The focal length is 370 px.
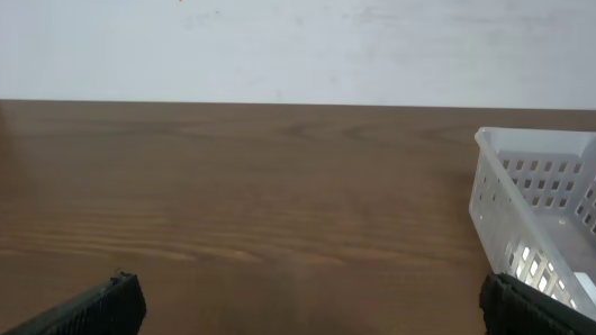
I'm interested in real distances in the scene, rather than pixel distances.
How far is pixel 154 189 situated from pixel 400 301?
0.940 feet

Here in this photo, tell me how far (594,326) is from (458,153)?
1.493ft

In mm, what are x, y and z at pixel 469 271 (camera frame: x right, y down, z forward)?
(151, 91, 316)

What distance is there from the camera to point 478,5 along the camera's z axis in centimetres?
52.0

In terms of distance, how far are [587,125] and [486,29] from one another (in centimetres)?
22.6

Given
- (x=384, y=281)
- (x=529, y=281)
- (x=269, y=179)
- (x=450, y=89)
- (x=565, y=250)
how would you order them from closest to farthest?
(x=529, y=281) → (x=384, y=281) → (x=565, y=250) → (x=269, y=179) → (x=450, y=89)

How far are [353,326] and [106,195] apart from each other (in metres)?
0.301

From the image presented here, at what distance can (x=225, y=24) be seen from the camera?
1.803 ft

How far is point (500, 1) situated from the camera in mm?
516

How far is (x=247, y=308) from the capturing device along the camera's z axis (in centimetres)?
28.6

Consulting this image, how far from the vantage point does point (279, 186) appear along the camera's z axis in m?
0.422

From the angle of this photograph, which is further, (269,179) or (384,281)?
(269,179)

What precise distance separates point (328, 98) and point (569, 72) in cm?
39.0

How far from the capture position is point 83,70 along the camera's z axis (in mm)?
599

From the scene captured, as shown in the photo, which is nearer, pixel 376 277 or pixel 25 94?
pixel 376 277

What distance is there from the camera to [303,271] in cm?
31.6

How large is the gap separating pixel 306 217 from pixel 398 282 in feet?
0.371

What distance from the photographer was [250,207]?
0.390 metres

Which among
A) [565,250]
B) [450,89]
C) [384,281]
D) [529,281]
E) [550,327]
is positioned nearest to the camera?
[550,327]

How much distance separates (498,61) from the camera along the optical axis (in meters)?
0.564

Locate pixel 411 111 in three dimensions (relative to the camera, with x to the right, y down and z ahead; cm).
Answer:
(18.7, -9.2, 59.7)

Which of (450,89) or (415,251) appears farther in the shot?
(450,89)

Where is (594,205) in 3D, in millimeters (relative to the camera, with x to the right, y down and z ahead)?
(278, 36, 331)
